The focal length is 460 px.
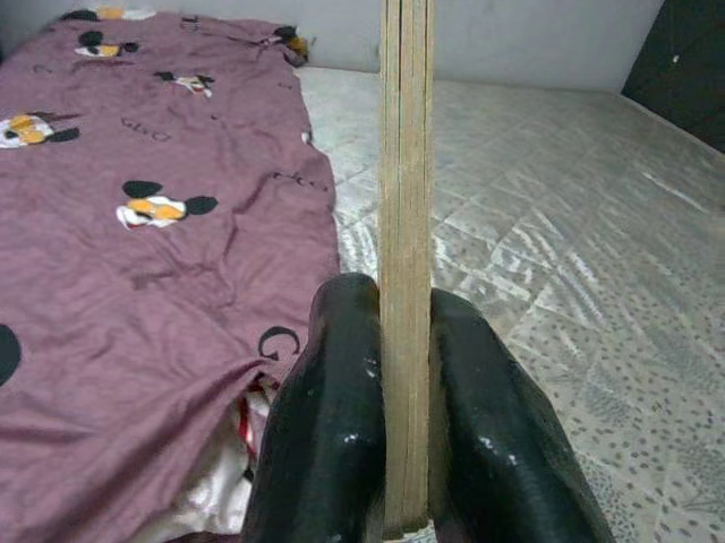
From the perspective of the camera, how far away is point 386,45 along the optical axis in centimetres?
8.5

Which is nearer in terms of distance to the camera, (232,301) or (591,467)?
(591,467)

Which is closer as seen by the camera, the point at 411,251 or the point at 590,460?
the point at 411,251

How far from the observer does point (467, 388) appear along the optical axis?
0.06 metres

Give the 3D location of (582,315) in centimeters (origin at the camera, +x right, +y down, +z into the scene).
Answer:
(29.2, 6.0, 62.1)

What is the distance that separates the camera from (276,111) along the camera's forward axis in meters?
0.96

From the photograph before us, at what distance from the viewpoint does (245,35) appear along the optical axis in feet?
3.96

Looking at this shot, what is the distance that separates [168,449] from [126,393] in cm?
12.4

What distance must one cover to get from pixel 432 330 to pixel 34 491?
1.021ft

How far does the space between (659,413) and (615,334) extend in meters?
0.12

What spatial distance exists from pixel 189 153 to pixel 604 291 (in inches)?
27.49

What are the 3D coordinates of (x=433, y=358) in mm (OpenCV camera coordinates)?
(11, 14, 74)

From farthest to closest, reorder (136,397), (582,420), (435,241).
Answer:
(435,241) > (582,420) > (136,397)

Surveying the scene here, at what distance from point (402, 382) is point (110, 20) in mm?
1360

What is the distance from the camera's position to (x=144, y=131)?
0.81 metres

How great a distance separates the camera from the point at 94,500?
0.28 meters

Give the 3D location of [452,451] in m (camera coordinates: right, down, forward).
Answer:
(0.011, 0.024, 0.061)

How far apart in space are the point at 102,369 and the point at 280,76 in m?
0.92

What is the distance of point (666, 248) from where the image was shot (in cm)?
80.2

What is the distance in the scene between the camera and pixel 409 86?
0.270ft

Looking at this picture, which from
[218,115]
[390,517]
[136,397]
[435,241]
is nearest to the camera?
[390,517]

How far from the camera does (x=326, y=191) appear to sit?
759 millimetres

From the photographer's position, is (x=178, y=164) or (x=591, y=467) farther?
(x=178, y=164)
